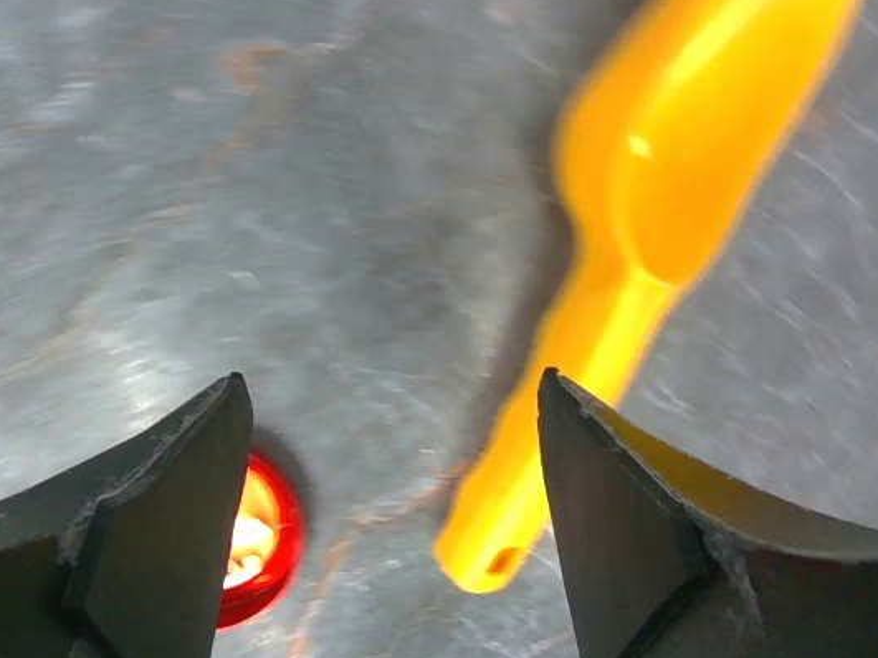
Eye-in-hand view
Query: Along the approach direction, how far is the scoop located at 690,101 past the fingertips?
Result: 8.0 centimeters
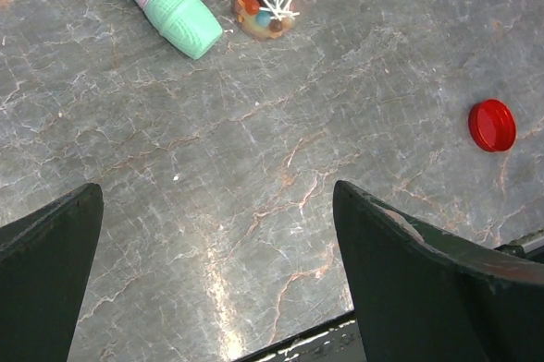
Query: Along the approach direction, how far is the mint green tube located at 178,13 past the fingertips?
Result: 20.5 centimeters
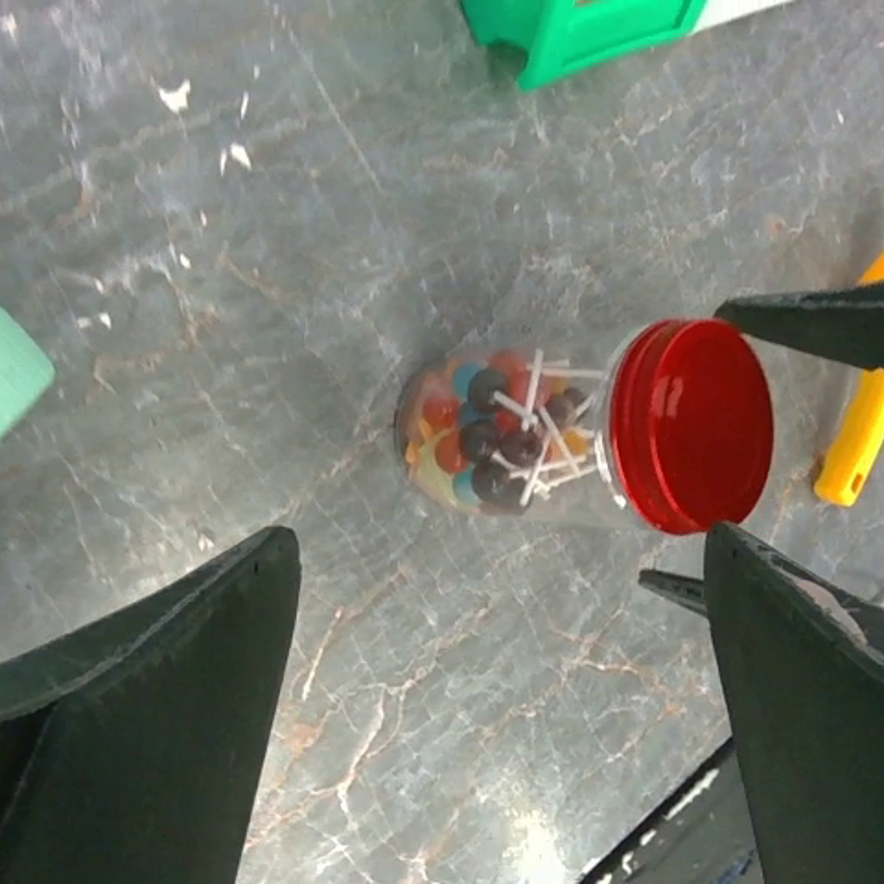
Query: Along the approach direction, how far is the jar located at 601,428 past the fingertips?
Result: 6.5 centimeters
